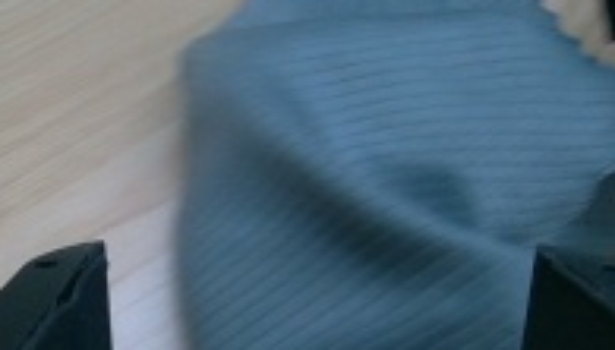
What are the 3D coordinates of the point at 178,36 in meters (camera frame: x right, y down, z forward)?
(-0.039, -0.041, 0.207)

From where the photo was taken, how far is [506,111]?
0.483 ft

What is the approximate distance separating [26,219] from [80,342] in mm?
88

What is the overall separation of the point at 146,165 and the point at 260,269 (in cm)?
5.2

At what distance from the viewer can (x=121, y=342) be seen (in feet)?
0.466

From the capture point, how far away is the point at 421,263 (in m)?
0.120

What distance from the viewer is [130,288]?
0.151m

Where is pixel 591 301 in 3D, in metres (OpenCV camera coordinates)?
(0.033, 0.015, 0.082)

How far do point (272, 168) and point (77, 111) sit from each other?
0.073 metres

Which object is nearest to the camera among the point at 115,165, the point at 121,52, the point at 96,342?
the point at 96,342

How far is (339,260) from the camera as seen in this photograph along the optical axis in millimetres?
134

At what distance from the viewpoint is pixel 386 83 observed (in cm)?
14.7

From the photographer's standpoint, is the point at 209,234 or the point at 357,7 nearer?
the point at 209,234

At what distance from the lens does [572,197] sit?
0.450ft

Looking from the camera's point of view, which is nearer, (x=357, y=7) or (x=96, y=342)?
(x=96, y=342)

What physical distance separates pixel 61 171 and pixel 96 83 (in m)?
0.033

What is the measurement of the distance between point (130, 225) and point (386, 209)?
2.75 inches

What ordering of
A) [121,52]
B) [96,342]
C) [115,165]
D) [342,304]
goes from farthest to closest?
[121,52] → [115,165] → [342,304] → [96,342]

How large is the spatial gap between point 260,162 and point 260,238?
0.051 ft

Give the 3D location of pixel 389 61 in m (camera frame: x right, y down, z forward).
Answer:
(0.017, -0.024, 0.150)

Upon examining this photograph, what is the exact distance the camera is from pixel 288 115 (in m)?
0.137

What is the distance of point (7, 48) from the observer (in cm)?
19.5
